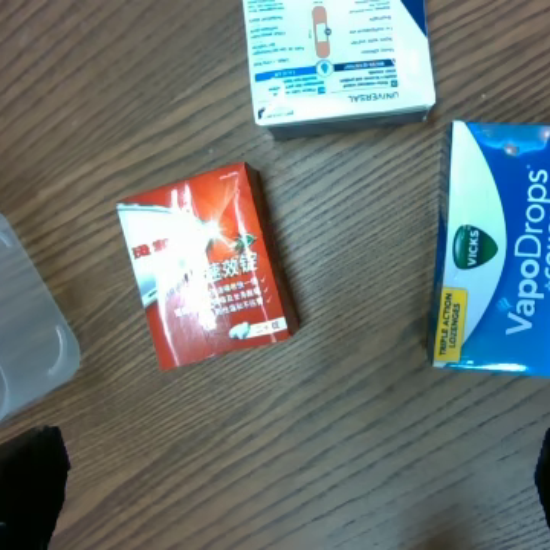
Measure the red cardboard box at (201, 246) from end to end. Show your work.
Real size ≈ 8.5 cm
Edges: (184, 181), (230, 351)
Apparent size = sqrt((230 - 184)^2 + (351 - 181)^2) = 176 px
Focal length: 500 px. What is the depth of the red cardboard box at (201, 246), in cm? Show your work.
Distance = focal length * real size / apparent size = 500 * 8.5 / 176 = 24.1 cm
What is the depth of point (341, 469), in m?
0.269
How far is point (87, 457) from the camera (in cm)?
29.2
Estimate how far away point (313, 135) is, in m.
0.255
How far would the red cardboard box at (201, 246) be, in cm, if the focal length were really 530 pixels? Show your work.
Distance = focal length * real size / apparent size = 530 * 8.5 / 176 = 25.6 cm
